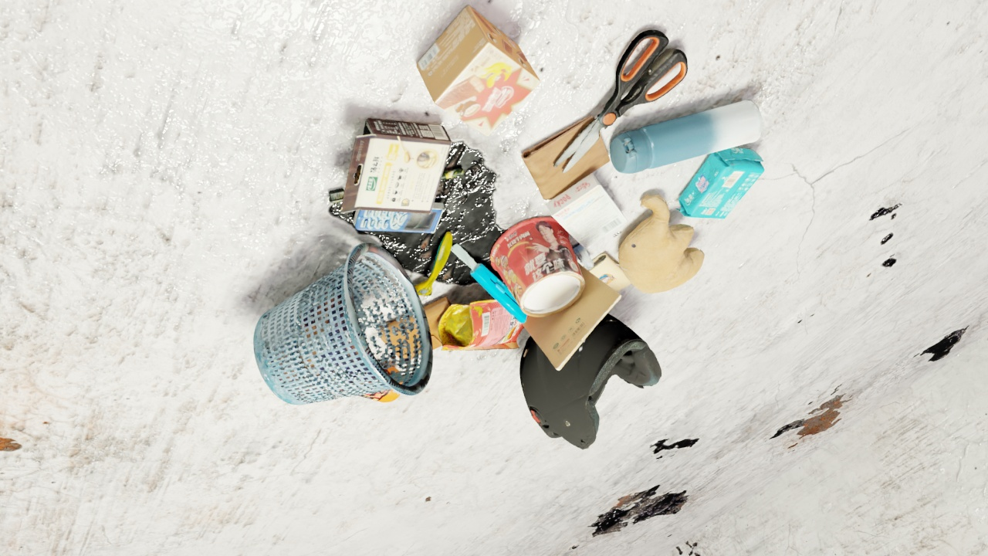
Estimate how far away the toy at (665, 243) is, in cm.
122.3
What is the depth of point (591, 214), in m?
1.09
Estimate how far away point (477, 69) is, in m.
0.78
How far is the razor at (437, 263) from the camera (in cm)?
110.1
